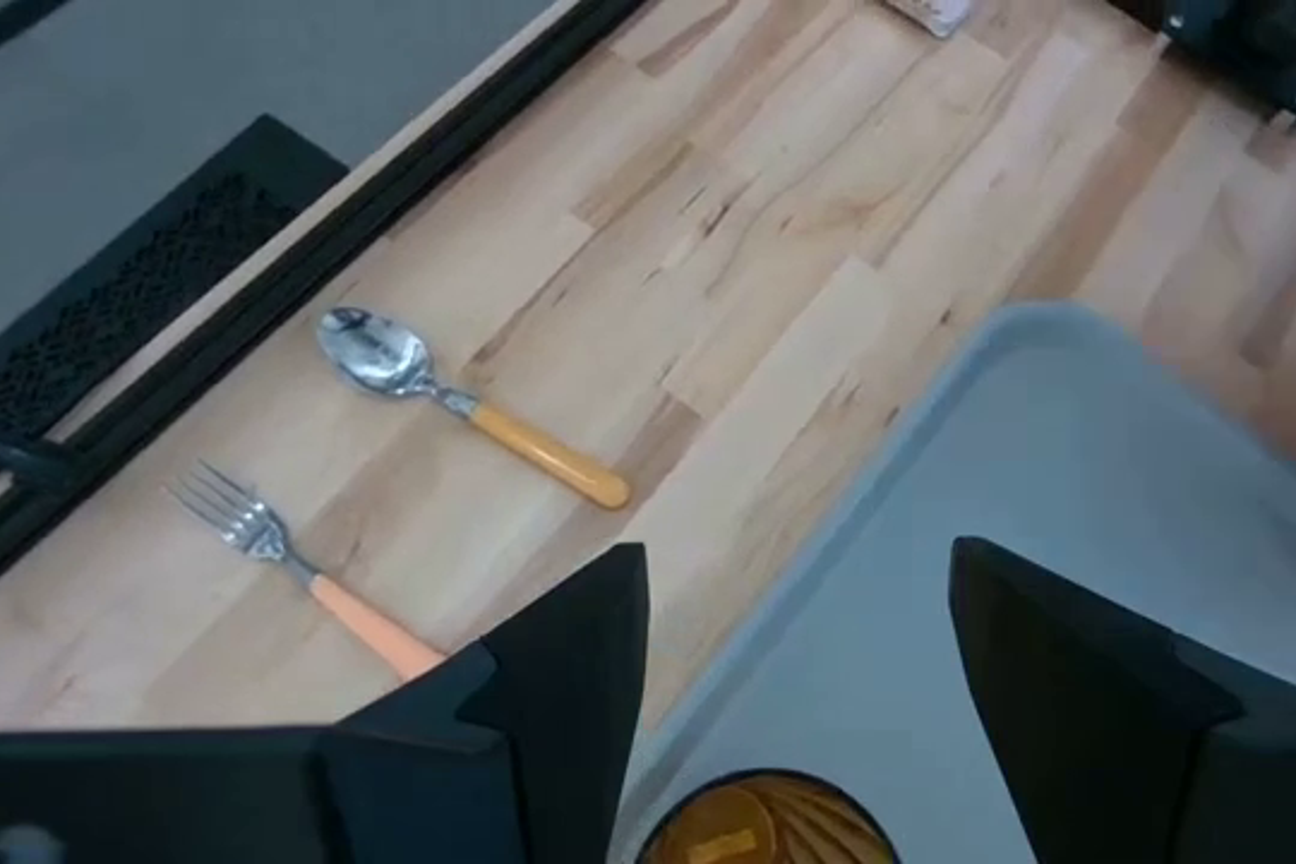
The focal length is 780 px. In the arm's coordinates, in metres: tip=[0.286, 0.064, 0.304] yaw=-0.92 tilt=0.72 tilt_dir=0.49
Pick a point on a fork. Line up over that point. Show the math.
Fork: at (301, 565)
Where the gripper would land: (665, 693)
Gap right in the image: about -0.191 m
Gap up in the image: about 0.061 m
Image right, in the arm's axes = (cos(yaw), sin(yaw)) = (cos(-0.92), sin(-0.92)) = (0.606, -0.796)
Image up, in the arm's axes = (-sin(yaw), cos(yaw)) = (0.796, 0.606)
Move = gap right * image right + gap up * image up = -0.191 * (0.606, -0.796) + 0.061 * (0.796, 0.606) = (-0.067, 0.189) m
Target = tip + move = (0.286, 0.064) + (-0.067, 0.189) = (0.219, 0.253) m
Distance to move = sqrt((-0.067)^2 + 0.189^2) = 0.201 m
Lined up to begin with (within 0.02 m)? 0.201 >= 0.02, so no
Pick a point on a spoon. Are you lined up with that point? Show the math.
Spoon: at (471, 411)
Where the gripper would land: (665, 693)
Gap right in the image: about -0.114 m
Gap up in the image: about 0.148 m
Image right, in the arm's axes = (cos(yaw), sin(yaw)) = (cos(-0.92), sin(-0.92)) = (0.606, -0.796)
Image up, in the arm's axes = (-sin(yaw), cos(yaw)) = (0.796, 0.606)
Move = gap right * image right + gap up * image up = -0.114 * (0.606, -0.796) + 0.148 * (0.796, 0.606) = (0.049, 0.180) m
Target = tip + move = (0.286, 0.064) + (0.049, 0.180) = (0.335, 0.244) m
Distance to move = sqrt(0.049^2 + 0.180^2) = 0.187 m
Lined up (within 0.02 m)? 0.187 >= 0.02, so no
